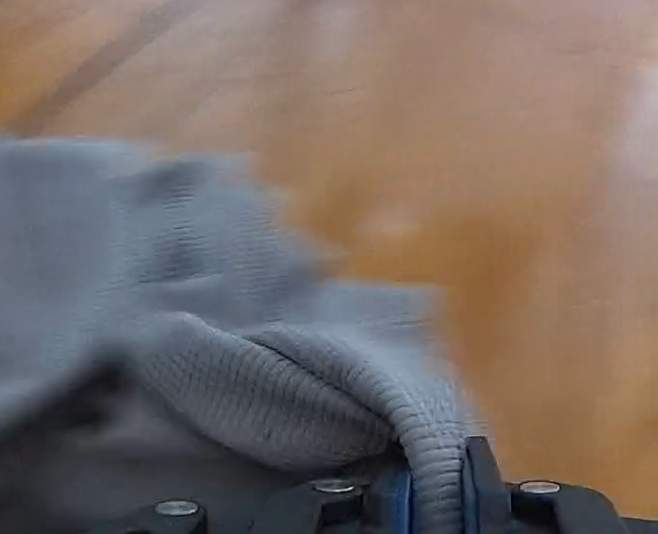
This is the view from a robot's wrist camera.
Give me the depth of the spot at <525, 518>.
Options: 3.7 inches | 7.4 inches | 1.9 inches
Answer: 3.7 inches
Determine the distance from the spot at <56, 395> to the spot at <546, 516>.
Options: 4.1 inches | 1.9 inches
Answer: 4.1 inches
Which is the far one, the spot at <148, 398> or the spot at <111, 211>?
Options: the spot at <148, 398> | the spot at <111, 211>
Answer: the spot at <111, 211>
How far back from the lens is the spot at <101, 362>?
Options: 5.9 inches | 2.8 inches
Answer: 5.9 inches
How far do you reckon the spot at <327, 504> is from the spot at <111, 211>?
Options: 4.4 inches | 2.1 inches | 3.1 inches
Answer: 4.4 inches
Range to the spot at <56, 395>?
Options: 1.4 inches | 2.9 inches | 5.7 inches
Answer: 5.7 inches
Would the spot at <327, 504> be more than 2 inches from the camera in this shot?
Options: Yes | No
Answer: Yes
